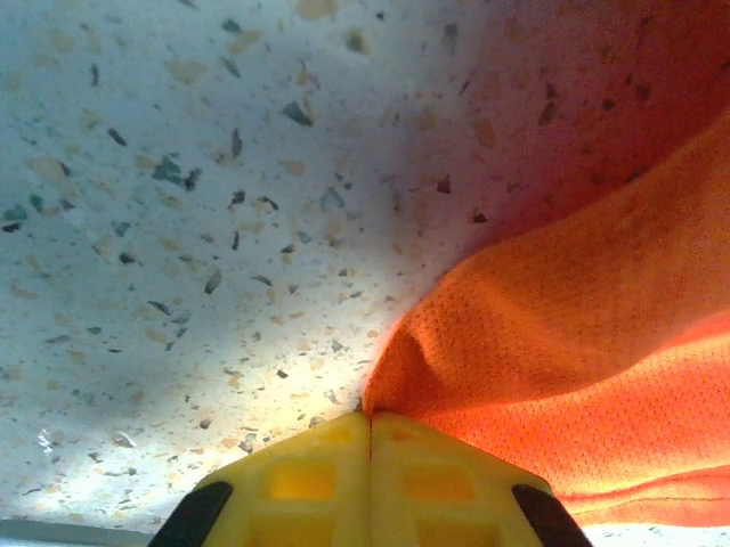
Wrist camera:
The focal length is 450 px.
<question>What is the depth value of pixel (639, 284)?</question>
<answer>7.4cm</answer>
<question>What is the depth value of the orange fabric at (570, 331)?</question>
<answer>7.8cm</answer>
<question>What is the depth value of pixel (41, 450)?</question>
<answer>8.2cm</answer>
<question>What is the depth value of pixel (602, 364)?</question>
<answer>8.3cm</answer>
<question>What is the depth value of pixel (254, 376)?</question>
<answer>8.0cm</answer>
